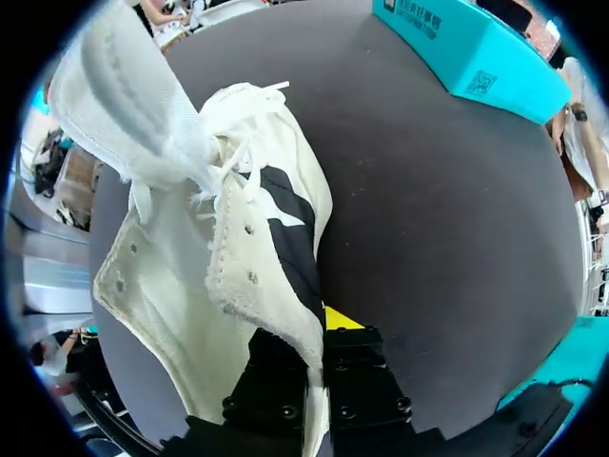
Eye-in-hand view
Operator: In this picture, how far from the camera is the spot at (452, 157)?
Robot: about 15.8 centimetres
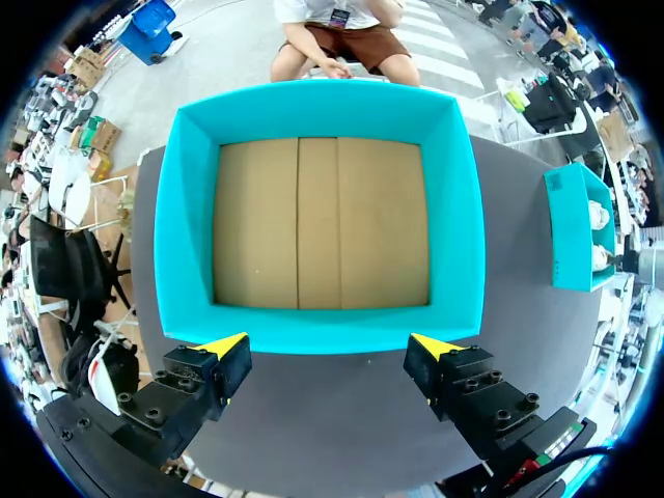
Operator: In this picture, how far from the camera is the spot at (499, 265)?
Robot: about 34.1 centimetres
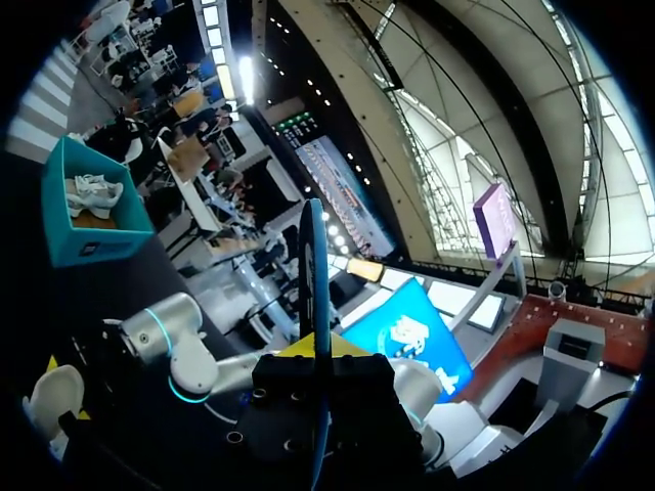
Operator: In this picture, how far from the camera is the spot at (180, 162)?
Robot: about 159.4 centimetres
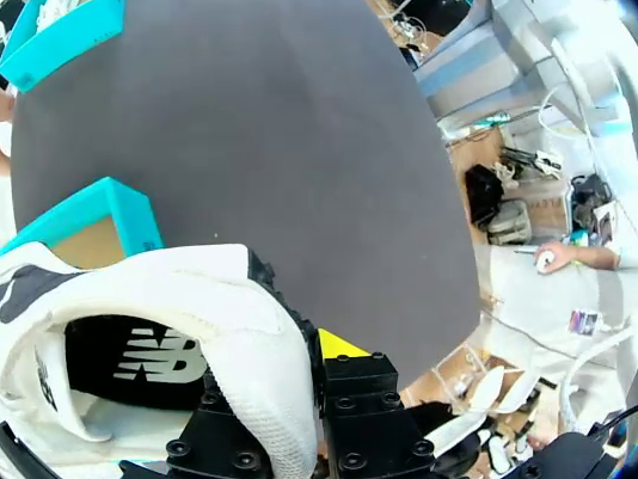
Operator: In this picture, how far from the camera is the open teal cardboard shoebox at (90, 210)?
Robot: about 23.6 centimetres
